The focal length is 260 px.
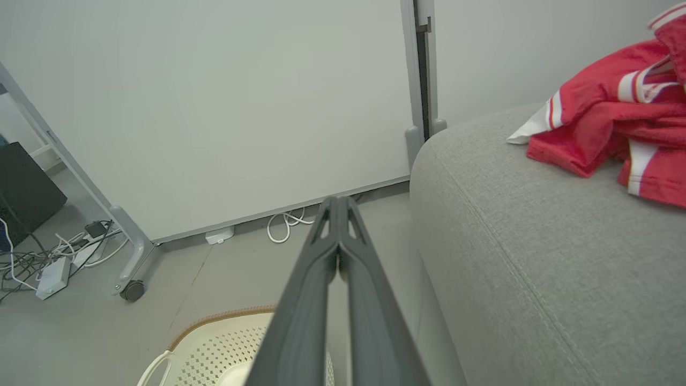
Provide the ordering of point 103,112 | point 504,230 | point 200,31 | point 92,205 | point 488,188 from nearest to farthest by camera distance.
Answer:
point 504,230, point 488,188, point 200,31, point 103,112, point 92,205

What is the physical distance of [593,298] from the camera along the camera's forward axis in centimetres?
17.7

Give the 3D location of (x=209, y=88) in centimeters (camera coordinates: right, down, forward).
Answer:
(-33.1, -25.9, 65.1)

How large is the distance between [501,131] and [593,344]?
0.970 ft

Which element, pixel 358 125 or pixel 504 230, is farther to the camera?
pixel 358 125

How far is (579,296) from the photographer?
0.601 feet

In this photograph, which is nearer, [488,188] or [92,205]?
[488,188]

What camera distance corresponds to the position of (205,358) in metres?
0.500

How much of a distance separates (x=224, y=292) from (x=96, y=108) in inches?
23.28

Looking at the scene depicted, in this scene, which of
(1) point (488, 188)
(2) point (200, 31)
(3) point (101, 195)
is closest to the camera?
(1) point (488, 188)

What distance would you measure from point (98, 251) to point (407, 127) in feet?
4.419

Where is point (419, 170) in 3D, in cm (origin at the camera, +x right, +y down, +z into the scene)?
(13.6, -3.6, 45.5)

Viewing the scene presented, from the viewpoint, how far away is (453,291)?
0.324m

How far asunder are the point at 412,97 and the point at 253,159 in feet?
1.580

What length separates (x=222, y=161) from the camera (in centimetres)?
76.0

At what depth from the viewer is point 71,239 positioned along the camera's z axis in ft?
4.081

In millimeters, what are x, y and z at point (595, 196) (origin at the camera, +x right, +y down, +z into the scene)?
(234, 5, 232)

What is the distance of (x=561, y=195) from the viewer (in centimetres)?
24.7

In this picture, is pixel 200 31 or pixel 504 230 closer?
pixel 504 230

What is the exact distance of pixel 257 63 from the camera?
2.068ft

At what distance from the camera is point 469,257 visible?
0.282 meters

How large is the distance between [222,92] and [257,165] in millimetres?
218

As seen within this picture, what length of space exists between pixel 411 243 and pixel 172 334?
26.16 inches
